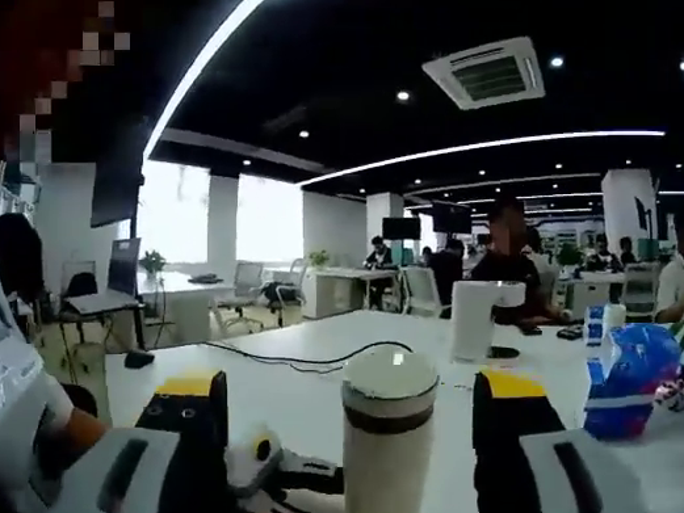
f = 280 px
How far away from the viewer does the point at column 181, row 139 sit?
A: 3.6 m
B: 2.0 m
A: 3.6 m
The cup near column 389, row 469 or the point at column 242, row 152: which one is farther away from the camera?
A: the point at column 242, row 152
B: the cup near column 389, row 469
A: the point at column 242, row 152
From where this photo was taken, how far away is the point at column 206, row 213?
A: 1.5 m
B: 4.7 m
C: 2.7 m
B: 4.7 m
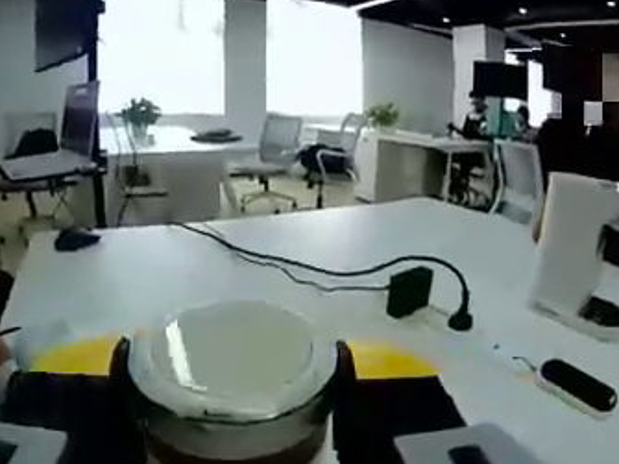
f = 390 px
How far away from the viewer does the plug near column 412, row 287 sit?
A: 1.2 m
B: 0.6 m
B: 0.6 m
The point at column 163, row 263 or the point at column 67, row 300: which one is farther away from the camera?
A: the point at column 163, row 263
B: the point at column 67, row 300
A: the point at column 163, row 263
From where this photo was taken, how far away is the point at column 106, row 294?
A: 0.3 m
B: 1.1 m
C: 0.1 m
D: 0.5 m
D: 0.5 m
